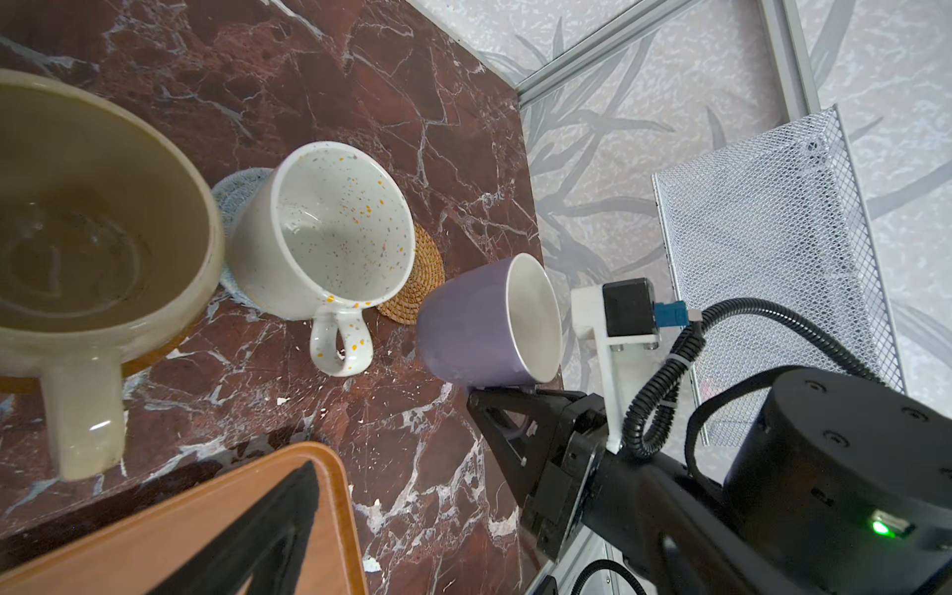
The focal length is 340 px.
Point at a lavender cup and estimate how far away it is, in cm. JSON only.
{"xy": [464, 330], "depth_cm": 22.0}
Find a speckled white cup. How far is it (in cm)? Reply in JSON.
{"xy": [319, 237], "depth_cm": 26.7}
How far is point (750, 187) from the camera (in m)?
0.46
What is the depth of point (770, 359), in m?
0.46
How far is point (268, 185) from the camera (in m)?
0.17
